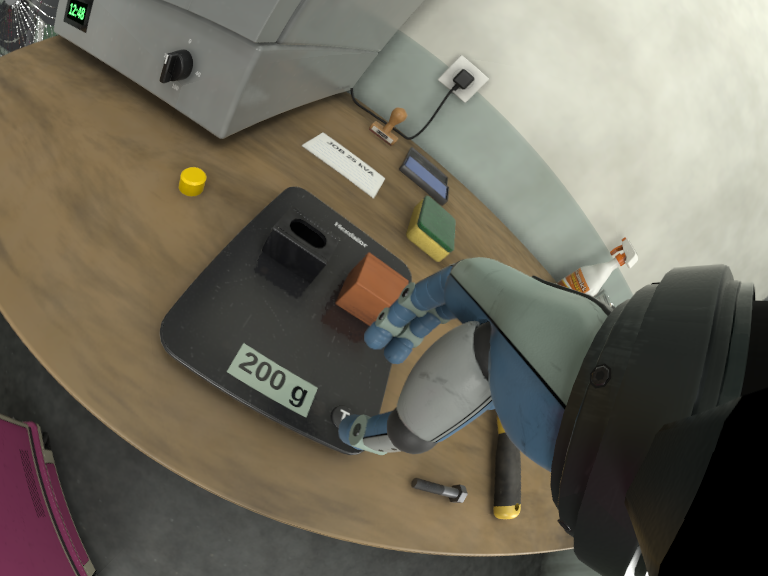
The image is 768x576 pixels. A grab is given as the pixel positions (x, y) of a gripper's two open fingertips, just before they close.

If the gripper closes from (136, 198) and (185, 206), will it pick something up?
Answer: No

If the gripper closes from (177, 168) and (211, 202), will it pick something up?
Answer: Yes

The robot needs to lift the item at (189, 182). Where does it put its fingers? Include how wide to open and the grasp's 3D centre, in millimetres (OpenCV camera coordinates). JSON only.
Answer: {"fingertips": [[168, 181], [214, 189]], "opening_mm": 47, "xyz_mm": [-180, -96, 228]}

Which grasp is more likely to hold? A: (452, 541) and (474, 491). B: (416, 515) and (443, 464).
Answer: B

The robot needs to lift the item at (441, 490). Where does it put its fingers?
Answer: [[432, 505], [438, 473]]

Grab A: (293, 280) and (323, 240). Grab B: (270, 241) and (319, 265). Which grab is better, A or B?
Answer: A

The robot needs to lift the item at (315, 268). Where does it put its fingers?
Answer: [[258, 236], [330, 269]]

